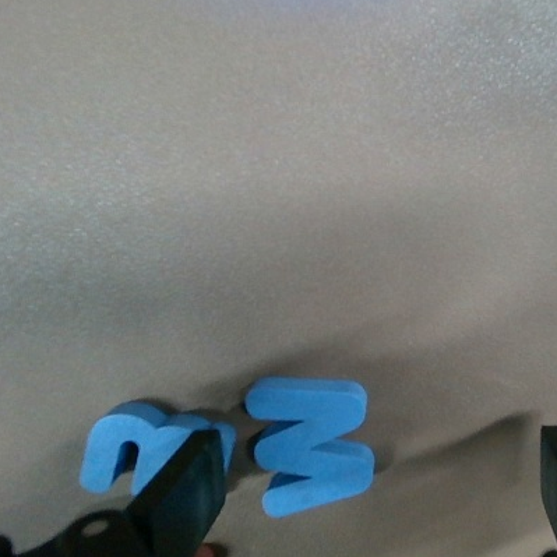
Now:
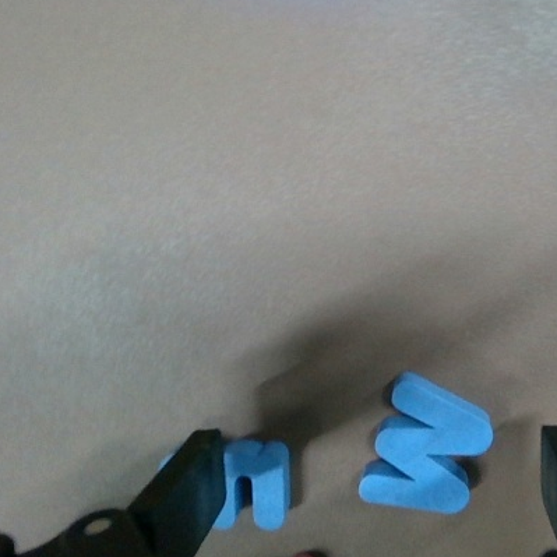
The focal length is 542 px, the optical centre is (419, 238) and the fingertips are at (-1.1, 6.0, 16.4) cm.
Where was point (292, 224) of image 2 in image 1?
[245, 202]
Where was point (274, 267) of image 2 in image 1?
[218, 243]
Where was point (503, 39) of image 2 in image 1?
[496, 50]
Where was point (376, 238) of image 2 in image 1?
[331, 231]
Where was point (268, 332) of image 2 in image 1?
[201, 311]
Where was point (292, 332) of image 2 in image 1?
[226, 314]
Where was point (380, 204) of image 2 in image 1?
[341, 196]
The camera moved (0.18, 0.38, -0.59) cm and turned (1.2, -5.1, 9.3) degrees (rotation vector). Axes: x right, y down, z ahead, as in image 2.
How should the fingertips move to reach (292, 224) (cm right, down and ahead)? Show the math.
In image 1: (245, 202)
Lens distortion: small
With the camera's turn undone = (245, 202) rotated by (-1.2, 5.1, -9.3) degrees = (294, 238)
Parallax in y = 238 − 224 = 14 px
Pixels from centre = 238 − 238 = 0 px
Depth = (focal length × move down − pixels from centre × move ahead) / parallax = (542 × 0.38 − 0 × (-0.59)) / 14 = (205.96 − 0) / 14 = 205.96 / 14 = 14.7 cm
Right of the camera = (x − centre x) × depth / focal length = (292 − 419) × 14.7 / 542 = -3.4 cm
Down from the camera = (y − centre y) × depth / focal length = (224 − 238) × 14.7 / 542 = -0.4 cm
From the fingertips = (right, down, depth) − fingertips = (-3.4, -0.4, 14.7) − (-1.1, 6.0, 16.4) = (-2.3, -6.4, -1.7) cm
Between the fingers? no
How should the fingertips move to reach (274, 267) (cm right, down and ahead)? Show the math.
In image 1: (218, 243)
Lens distortion: small
With the camera's turn undone = (218, 243) rotated by (-1.2, 5.1, -9.3) degrees = (275, 282)
Parallax in y = 282 − 267 = 15 px
Pixels from centre = 282 − 238 = 44 px
Depth = (focal length × move down − pixels from centre × move ahead) / parallax = (542 × 0.38 − 44 × (-0.59)) / 15 = (205.96 − (-25.96)) / 15 = 231.92 / 15 = 15.5 cm
Right of the camera = (x − centre x) × depth / focal length = (274 − 419) × 15.5 / 542 = -4.1 cm
Down from the camera = (y − centre y) × depth / focal length = (267 − 238) × 15.5 / 542 = 0.8 cm
From the fingertips = (right, down, depth) − fingertips = (-4.1, 0.8, 15.5) − (-1.1, 6.0, 16.4) = (-3.0, -5.2, -0.9) cm
Between the fingers? no
